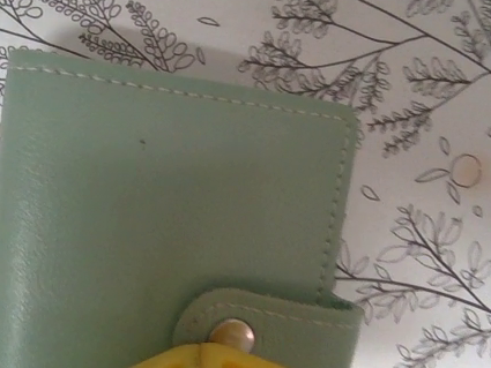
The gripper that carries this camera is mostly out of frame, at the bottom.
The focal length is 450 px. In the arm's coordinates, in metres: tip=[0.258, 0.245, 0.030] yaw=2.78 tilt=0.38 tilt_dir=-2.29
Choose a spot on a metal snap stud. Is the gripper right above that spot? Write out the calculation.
Metal snap stud: at (230, 333)
Spot straight below the gripper: (189, 332)
Offset right in the image: about 0.007 m
Offset up in the image: about 0.006 m
Image right, in the arm's axes = (cos(yaw), sin(yaw)) = (cos(2.78), sin(2.78)) = (-0.935, 0.354)
Image up, in the arm's axes = (-sin(yaw), cos(yaw)) = (-0.354, -0.935)
Move = offset right * image right + offset up * image up = 0.007 * (-0.935, 0.354) + 0.006 * (-0.354, -0.935) = (-0.009, -0.003) m
Target = tip + move = (0.258, 0.245) + (-0.009, -0.003) = (0.249, 0.242) m
Length of the move = sqrt((-0.009)^2 + (-0.003)^2) = 0.009 m
Lined up (within 0.02 m)? 0.009 < 0.02, so yes
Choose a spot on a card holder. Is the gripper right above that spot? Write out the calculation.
Card holder: at (169, 207)
Spot straight below the gripper: (189, 332)
Offset right in the image: about -0.005 m
Offset up in the image: about 0.033 m
Image right, in the arm's axes = (cos(yaw), sin(yaw)) = (cos(2.78), sin(2.78)) = (-0.935, 0.354)
Image up, in the arm's axes = (-sin(yaw), cos(yaw)) = (-0.354, -0.935)
Move = offset right * image right + offset up * image up = -0.005 * (-0.935, 0.354) + 0.033 * (-0.354, -0.935) = (-0.007, -0.033) m
Target = tip + move = (0.258, 0.245) + (-0.007, -0.033) = (0.251, 0.212) m
Length of the move = sqrt((-0.007)^2 + (-0.033)^2) = 0.034 m
Lined up (within 0.02 m)? 0.034 >= 0.02, so no
